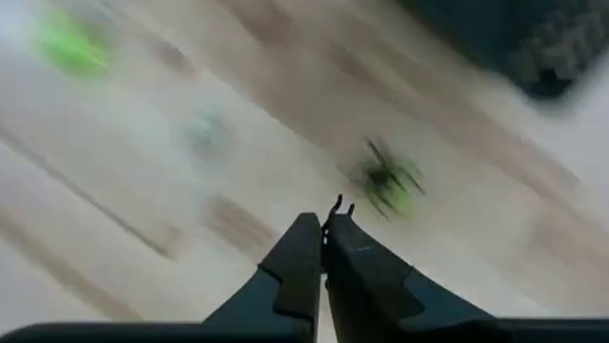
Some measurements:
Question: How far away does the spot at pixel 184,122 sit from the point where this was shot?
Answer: ~197 mm

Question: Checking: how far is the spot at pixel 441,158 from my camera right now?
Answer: ~191 mm

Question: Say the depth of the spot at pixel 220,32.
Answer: ~193 mm

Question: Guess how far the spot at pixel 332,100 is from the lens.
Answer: ~192 mm

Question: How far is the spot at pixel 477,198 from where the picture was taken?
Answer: ~191 mm

